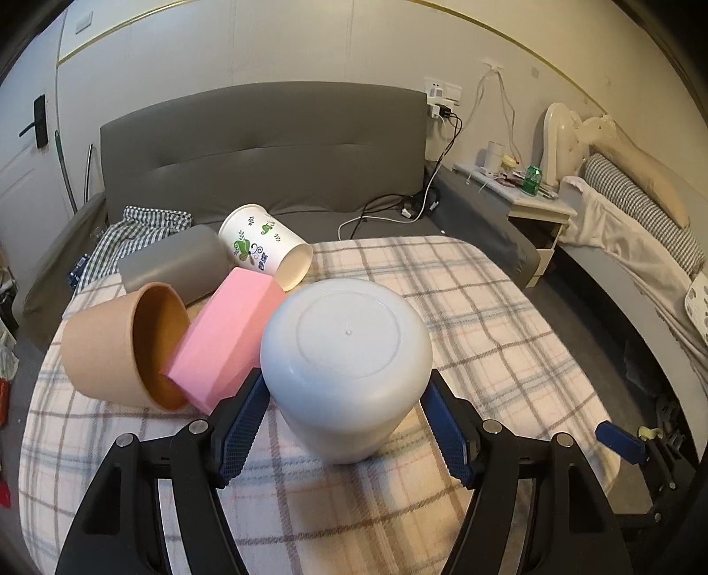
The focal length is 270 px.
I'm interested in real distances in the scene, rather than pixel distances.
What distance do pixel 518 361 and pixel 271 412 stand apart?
0.22 meters

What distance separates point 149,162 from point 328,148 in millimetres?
596

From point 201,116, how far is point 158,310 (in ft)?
2.53

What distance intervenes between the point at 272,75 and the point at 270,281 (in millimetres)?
889

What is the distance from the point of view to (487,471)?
0.06 m

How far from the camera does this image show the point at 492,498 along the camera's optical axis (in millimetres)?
45

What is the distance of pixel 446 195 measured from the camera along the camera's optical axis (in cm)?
79.9

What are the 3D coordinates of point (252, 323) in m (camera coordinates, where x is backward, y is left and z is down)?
(-0.167, 0.059, 0.013)

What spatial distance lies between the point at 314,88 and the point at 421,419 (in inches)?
34.63

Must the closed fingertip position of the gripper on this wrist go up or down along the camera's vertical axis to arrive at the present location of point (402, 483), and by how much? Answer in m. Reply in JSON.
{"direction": "down", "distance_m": 0.079}

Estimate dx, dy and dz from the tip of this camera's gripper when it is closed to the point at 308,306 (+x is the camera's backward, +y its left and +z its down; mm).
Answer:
(25, 14, -33)

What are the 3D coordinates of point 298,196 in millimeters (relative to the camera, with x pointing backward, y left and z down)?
(-824, 147, -345)

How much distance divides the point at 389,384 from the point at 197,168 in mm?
887

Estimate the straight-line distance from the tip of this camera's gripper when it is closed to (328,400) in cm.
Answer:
4.9

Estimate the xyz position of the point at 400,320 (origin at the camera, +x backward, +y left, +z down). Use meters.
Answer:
(-0.103, -0.022, 0.007)

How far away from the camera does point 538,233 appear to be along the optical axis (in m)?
1.05

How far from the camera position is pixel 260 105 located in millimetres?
633

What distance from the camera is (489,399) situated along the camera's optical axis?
18.8 cm

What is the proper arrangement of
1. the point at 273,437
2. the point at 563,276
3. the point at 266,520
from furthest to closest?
the point at 563,276
the point at 273,437
the point at 266,520

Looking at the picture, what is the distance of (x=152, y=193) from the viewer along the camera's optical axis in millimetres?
680

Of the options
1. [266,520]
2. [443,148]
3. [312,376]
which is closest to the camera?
[312,376]

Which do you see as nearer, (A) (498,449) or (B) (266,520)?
(A) (498,449)

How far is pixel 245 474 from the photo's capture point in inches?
5.49

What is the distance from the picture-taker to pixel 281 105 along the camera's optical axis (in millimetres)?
647

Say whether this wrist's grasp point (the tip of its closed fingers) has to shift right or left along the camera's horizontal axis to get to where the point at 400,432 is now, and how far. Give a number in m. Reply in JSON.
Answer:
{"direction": "right", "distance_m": 0.039}

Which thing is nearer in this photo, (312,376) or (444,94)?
(312,376)

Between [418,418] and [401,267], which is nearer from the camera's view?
[418,418]
